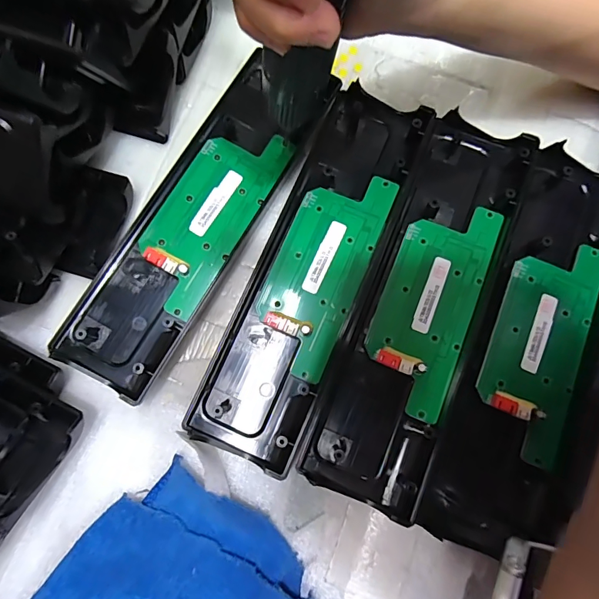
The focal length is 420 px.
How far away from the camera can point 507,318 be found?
253mm

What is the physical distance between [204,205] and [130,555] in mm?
208

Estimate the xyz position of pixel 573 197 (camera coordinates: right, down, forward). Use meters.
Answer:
(0.180, -0.067, 0.275)

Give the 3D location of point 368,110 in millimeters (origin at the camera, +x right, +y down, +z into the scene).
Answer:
(47, -131, 287)

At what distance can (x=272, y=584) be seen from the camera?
0.723 ft

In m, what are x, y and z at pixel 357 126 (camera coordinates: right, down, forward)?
(0.040, -0.121, 0.290)

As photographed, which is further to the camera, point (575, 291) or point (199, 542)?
point (575, 291)

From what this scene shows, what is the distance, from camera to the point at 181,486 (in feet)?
0.772

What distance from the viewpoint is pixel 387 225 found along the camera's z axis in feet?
0.869

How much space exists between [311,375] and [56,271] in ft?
0.582

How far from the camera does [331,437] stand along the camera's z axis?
9.72 inches

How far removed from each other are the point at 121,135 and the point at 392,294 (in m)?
0.217

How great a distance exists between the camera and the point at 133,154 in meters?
0.289

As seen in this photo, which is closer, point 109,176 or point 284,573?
point 284,573

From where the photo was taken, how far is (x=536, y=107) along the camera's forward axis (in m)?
0.296

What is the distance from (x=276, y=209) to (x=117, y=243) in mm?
105

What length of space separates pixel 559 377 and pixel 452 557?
120 millimetres

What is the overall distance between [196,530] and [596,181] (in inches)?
13.07

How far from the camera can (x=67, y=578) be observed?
225 mm

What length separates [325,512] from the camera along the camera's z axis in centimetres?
24.0

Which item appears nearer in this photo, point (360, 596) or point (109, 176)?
point (360, 596)
